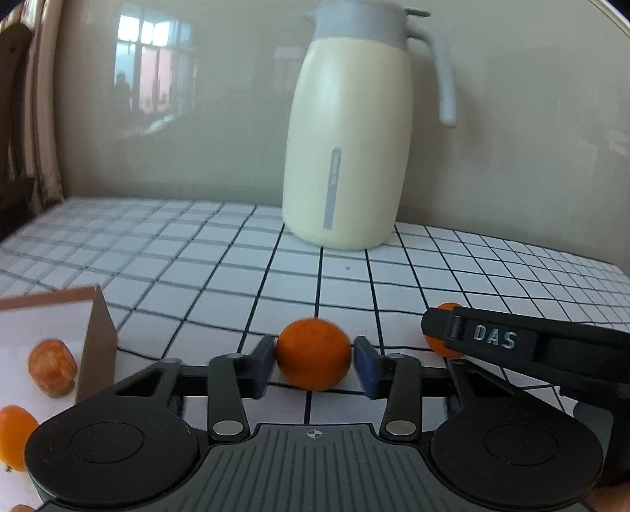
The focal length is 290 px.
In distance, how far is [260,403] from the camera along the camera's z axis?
0.149 metres

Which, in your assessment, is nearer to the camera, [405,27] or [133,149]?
[405,27]

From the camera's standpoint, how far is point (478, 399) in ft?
0.217

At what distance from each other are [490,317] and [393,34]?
26.3 centimetres

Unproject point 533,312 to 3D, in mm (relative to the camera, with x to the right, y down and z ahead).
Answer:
(226, 42, 240)

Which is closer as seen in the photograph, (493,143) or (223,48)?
(223,48)

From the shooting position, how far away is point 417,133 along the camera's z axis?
358mm

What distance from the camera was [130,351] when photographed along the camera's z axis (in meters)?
0.162

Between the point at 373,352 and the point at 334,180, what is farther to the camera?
the point at 334,180

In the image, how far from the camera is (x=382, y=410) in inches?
5.94

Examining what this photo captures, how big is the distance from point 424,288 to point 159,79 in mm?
462

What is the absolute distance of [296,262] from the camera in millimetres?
277

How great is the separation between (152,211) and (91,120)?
10.05 inches

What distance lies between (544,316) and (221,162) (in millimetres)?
459

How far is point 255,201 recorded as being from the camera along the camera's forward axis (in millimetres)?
424

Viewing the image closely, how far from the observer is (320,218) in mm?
284

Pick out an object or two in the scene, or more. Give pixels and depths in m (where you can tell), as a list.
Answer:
- tall cream thermos jug (347, 158): 0.251 m
- brown cardboard box (97, 343): 0.125 m
- orange tangerine (314, 353): 0.130 m
- smooth tangerine (14, 437)
- rough orange fruit (52, 372)

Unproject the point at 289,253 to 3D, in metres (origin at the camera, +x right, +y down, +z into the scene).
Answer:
(-0.025, -0.018, 0.290)
